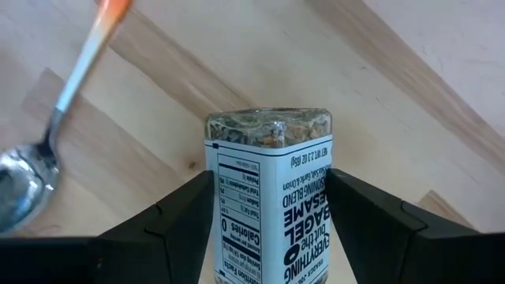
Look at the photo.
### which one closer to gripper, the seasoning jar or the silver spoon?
seasoning jar

